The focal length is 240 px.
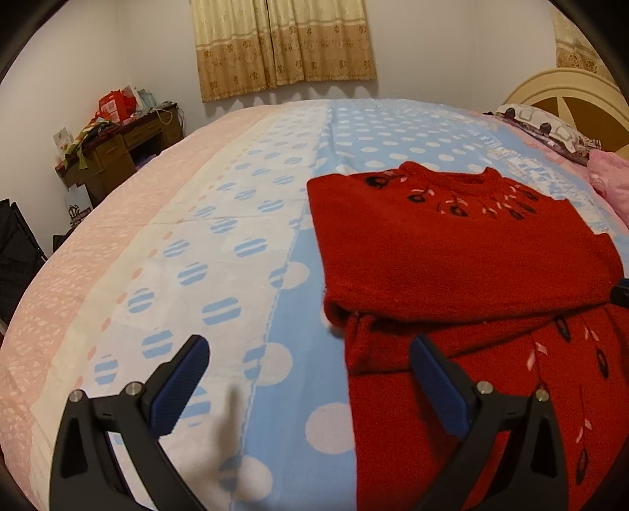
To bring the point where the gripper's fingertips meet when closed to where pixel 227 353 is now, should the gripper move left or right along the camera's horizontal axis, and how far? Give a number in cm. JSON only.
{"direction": "left", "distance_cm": 5.2}

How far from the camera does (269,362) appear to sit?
13.9 centimetres

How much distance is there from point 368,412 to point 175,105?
2.595 meters

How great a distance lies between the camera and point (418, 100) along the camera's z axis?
156.8 centimetres

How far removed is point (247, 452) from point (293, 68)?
2.188 meters

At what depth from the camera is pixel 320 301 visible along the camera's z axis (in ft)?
0.559

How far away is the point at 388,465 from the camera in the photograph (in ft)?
0.262

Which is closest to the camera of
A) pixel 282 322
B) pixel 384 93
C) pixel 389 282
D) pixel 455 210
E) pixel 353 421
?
pixel 353 421

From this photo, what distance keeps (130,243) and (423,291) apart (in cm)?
32.6

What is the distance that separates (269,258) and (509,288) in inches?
7.82

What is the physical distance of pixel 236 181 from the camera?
33.2cm

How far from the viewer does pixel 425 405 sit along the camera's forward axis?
0.097m

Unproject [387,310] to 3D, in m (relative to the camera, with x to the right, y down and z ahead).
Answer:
(0.044, 0.023, 0.123)

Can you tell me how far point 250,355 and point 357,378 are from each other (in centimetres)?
6.9

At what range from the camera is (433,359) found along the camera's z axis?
0.083 meters

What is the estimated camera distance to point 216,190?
0.321m

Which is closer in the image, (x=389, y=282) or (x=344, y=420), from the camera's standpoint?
(x=344, y=420)

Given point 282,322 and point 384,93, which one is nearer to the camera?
point 282,322

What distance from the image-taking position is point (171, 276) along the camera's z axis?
20.3 centimetres

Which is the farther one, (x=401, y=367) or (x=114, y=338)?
(x=114, y=338)

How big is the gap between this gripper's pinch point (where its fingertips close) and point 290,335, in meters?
0.026

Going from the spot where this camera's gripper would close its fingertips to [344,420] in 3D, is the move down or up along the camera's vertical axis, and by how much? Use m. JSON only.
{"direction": "down", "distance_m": 0.046}

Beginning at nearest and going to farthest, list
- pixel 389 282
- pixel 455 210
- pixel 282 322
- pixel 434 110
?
pixel 389 282 → pixel 282 322 → pixel 455 210 → pixel 434 110

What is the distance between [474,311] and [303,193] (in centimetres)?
22.9

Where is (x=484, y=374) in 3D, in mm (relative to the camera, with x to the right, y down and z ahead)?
(103, 61, 100)

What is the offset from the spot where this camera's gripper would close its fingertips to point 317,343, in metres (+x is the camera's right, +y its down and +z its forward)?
(0.007, 0.013, 0.015)

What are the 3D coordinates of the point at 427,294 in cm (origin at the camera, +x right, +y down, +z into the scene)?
(7.1, 1.6, 12.9)
